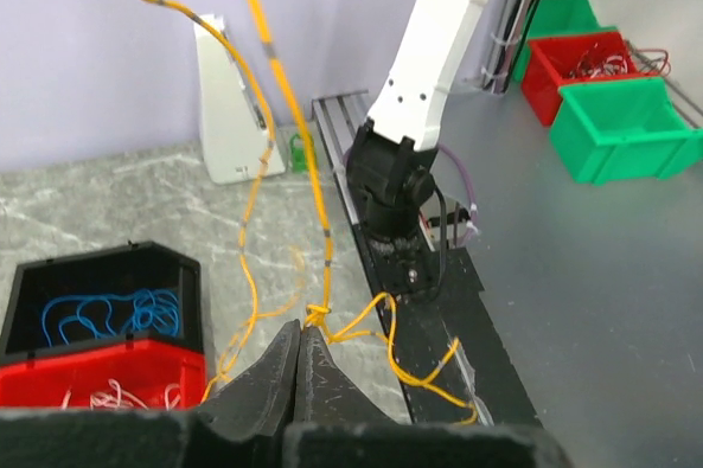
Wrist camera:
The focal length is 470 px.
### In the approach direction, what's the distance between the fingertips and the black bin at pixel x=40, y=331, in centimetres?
18.2 centimetres ahead.

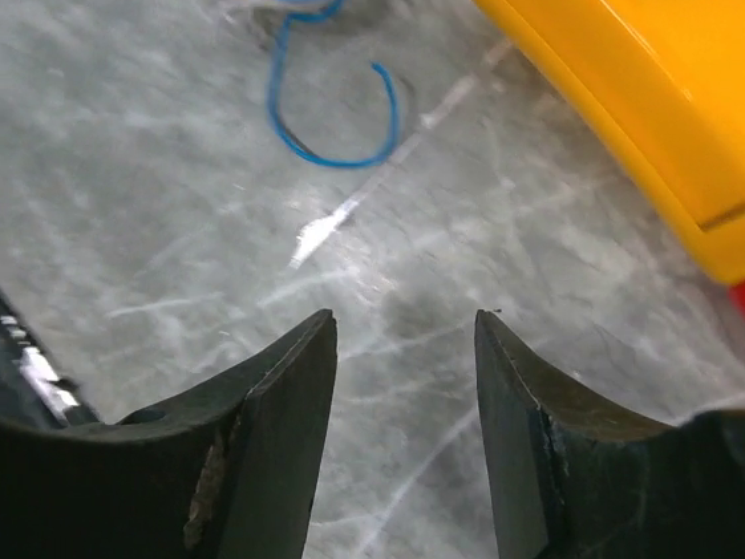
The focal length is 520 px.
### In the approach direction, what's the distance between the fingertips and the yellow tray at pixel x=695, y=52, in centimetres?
6.6 centimetres ahead.

